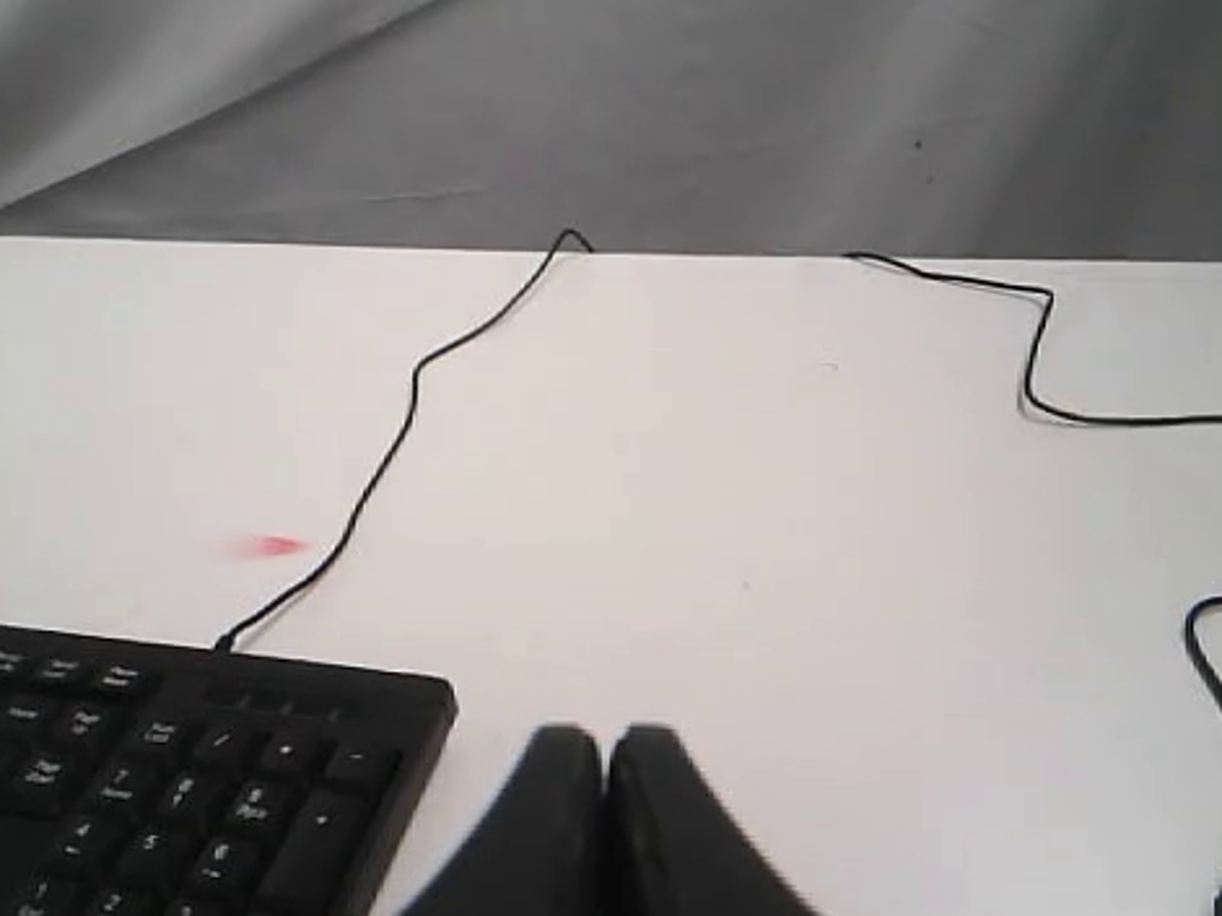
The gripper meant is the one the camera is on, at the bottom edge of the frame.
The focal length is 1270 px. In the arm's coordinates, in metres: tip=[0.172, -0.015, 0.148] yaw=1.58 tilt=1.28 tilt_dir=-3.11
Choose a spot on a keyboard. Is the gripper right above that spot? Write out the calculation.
Keyboard: at (47, 826)
Where the gripper would land: below the image
Gap right in the image: about -0.145 m
Gap up in the image: about 0.140 m
Image right, in the arm's axes = (cos(yaw), sin(yaw)) = (cos(1.58), sin(1.58)) = (-0.009, 1.000)
Image up, in the arm's axes = (-sin(yaw), cos(yaw)) = (-1.000, -0.009)
Move = gap right * image right + gap up * image up = -0.145 * (-0.009, 1.000) + 0.140 * (-1.000, -0.009) = (-0.139, -0.146) m
Goal = tip + move = (0.172, -0.015) + (-0.139, -0.146) = (0.033, -0.161) m
Length of the move = sqrt((-0.139)^2 + (-0.146)^2) = 0.202 m
Lined up (within 0.02 m)? 0.202 >= 0.02, so no
